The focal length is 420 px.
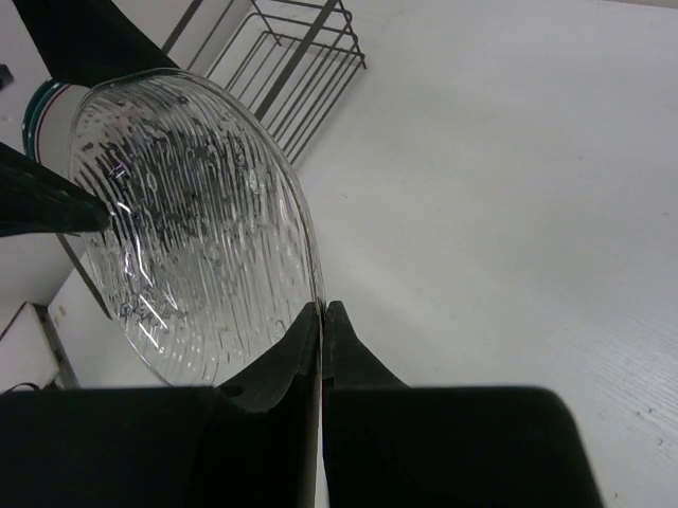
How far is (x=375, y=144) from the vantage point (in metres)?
0.454

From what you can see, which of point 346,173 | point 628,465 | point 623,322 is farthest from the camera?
point 346,173

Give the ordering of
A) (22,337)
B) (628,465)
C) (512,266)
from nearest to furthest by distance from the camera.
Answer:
1. (628,465)
2. (512,266)
3. (22,337)

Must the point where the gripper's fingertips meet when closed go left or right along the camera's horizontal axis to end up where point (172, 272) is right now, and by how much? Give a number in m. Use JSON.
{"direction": "left", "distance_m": 0.070}

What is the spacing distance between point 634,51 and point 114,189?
409mm

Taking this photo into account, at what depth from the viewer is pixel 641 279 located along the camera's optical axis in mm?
295

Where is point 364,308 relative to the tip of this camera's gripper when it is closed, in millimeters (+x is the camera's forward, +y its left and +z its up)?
(248, -28, -30)

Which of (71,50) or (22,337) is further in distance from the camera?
(22,337)

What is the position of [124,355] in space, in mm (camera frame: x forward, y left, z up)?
(554, 289, -131)

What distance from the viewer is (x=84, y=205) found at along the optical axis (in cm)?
15.0

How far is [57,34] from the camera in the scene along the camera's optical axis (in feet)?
0.657

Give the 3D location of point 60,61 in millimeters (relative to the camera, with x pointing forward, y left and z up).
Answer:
(211, 143, 100)

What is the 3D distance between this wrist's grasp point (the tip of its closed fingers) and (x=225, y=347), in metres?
0.064

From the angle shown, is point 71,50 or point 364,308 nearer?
point 71,50

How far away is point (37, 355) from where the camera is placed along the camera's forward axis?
65.4cm

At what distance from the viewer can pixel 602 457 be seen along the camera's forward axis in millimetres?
274

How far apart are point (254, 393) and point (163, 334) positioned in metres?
0.138

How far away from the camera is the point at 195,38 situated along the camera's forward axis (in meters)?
0.690

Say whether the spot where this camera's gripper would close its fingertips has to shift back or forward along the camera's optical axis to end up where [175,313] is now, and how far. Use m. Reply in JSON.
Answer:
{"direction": "forward", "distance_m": 0.041}

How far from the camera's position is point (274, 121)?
0.546m

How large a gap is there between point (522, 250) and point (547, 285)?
0.035 meters

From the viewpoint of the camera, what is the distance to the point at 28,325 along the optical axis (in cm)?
70.0

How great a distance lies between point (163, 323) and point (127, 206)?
55 mm

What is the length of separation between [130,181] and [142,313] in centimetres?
6.1

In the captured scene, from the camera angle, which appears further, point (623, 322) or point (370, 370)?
point (623, 322)

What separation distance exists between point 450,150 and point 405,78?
11.6 cm

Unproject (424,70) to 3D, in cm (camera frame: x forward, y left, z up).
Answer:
(45.3, -9.1, 20.3)
